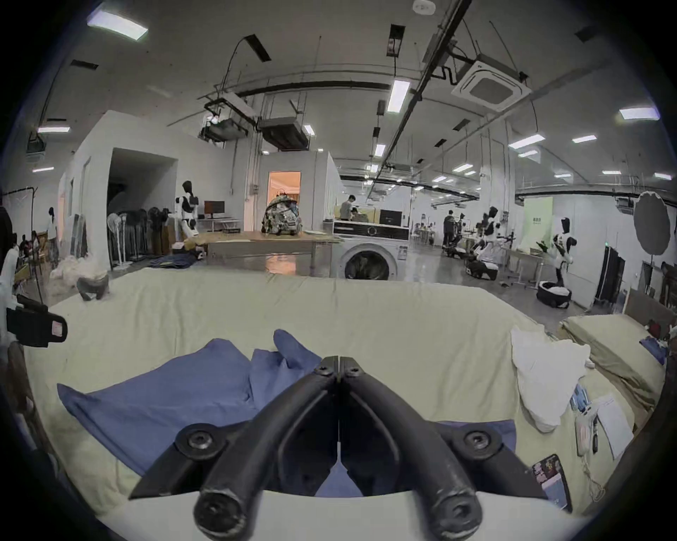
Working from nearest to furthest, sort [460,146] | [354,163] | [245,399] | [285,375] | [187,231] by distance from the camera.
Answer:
[245,399], [285,375], [187,231], [460,146], [354,163]

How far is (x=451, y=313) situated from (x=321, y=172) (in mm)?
6369

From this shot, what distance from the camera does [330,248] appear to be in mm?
1515

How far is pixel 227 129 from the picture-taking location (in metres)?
4.135

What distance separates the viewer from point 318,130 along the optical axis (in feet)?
23.788

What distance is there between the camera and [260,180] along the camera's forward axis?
6.063 meters

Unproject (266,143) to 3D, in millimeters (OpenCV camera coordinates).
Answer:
(-2513, -4423, 5779)

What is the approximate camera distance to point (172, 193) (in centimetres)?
353.9

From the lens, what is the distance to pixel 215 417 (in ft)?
0.737

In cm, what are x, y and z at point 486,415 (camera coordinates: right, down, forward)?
(27.1, 26.5, 23.5)

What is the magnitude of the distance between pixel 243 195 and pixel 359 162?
16.787 ft

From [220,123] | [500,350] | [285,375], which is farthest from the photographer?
[220,123]

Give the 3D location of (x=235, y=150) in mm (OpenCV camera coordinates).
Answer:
(-3307, -3837, 5127)

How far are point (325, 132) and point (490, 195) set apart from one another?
6.934m

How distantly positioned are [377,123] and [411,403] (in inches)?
360.10

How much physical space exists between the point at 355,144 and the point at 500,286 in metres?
7.734

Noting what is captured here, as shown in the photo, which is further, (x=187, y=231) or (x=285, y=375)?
(x=187, y=231)

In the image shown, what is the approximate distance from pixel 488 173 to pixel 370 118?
16.074 feet

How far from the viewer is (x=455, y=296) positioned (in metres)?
0.831

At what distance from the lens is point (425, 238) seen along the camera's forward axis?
7288mm

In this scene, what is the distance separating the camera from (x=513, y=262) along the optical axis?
13.890 ft

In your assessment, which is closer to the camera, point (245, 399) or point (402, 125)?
point (245, 399)

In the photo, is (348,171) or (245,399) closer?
(245,399)
